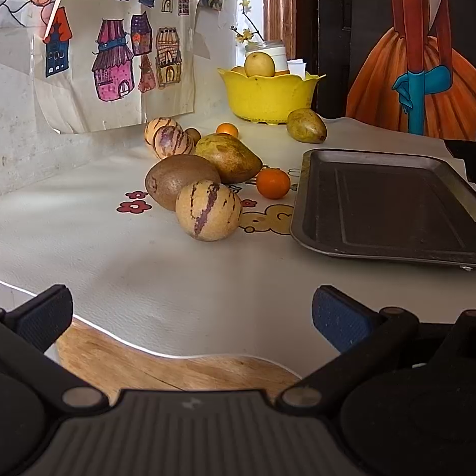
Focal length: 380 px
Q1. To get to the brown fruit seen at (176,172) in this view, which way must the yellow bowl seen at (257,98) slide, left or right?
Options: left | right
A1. left

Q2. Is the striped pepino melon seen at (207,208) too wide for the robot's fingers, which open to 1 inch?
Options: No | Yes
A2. Yes

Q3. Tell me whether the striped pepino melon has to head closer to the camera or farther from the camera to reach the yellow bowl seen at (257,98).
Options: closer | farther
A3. farther

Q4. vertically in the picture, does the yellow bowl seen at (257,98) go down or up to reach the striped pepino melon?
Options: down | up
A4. down

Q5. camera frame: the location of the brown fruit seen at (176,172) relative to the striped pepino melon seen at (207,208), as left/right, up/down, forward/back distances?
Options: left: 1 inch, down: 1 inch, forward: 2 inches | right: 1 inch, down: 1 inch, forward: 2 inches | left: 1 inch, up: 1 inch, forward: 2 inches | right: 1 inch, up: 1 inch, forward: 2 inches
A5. left: 1 inch, up: 1 inch, forward: 2 inches

